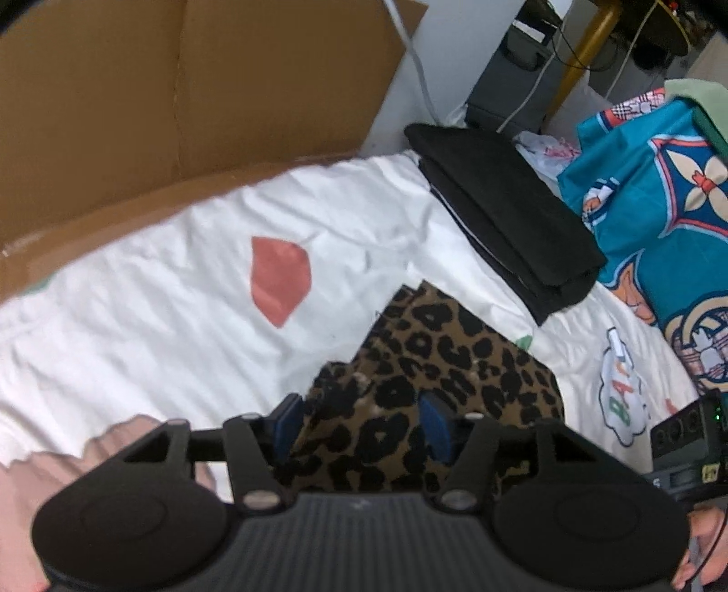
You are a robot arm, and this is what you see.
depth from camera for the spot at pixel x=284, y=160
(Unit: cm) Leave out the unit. 34.6
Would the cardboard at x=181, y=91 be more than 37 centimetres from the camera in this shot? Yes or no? No
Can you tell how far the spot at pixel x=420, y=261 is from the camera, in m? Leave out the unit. 0.302
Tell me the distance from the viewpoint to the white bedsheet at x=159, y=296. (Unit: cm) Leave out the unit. 20.5
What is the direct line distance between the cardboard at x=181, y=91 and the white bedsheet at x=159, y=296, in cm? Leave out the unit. 17.9
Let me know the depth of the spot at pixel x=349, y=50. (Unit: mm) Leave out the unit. 249
